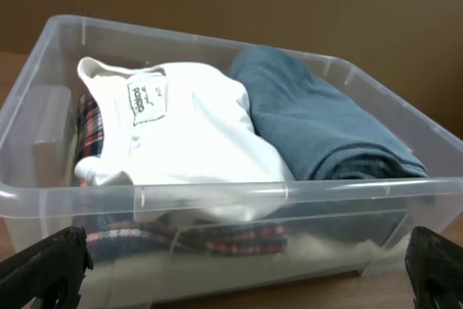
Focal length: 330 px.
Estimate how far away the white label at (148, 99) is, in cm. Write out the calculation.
Actual size ≈ 2.9 cm
Endpoints: (129, 102), (164, 97)
Size in the image = √((164 − 129)² + (102 − 97)²) = 35 px
Depth = focal length × actual size / size in the image = 330 × 2.9 / 35 = 27.3 cm
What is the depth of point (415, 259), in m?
0.091
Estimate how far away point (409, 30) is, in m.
0.676
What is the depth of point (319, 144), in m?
0.253
